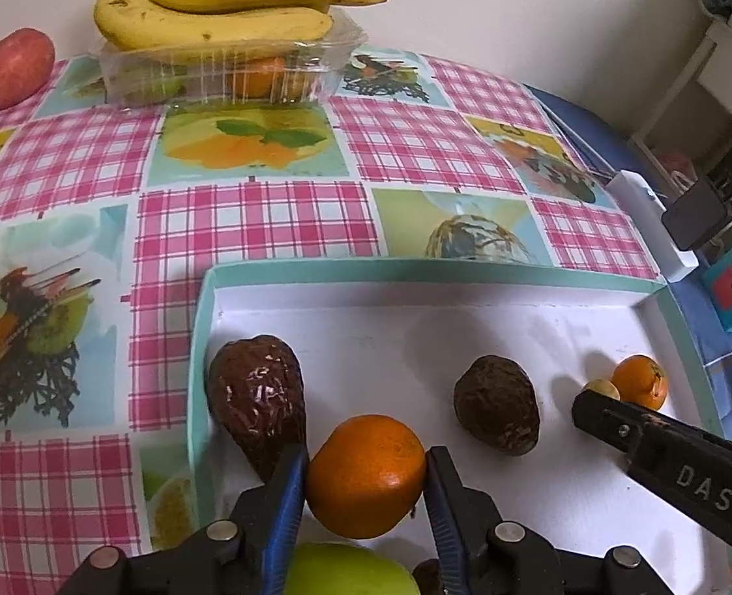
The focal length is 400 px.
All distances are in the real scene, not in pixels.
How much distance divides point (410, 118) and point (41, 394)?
308 millimetres

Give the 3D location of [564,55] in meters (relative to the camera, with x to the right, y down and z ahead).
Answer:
(0.260, -0.332, 0.416)

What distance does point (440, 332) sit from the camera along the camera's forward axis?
0.624 ft

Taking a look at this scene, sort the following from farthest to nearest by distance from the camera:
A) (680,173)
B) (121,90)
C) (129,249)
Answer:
(680,173) > (121,90) > (129,249)

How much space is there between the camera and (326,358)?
0.549 ft

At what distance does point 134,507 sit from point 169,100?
258mm

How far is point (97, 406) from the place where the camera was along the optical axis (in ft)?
0.434

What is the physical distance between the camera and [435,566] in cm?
11.4

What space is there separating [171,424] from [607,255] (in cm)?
30.2

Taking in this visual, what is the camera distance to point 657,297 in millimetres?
239

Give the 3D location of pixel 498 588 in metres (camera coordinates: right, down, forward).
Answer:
(0.025, 0.053, 0.056)

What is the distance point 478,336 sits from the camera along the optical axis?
195 mm

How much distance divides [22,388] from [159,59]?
206 mm

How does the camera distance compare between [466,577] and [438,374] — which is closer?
[466,577]

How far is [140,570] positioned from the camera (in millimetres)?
57

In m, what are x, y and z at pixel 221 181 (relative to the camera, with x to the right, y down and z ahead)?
(-0.078, -0.065, 0.203)

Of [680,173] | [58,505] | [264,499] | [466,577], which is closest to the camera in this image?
[466,577]

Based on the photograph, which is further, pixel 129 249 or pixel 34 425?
pixel 129 249

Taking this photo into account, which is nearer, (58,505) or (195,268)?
(58,505)

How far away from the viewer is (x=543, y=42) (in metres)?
0.398

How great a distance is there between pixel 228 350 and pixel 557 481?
0.523 ft

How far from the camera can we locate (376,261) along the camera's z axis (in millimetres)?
169

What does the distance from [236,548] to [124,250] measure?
16.1 centimetres
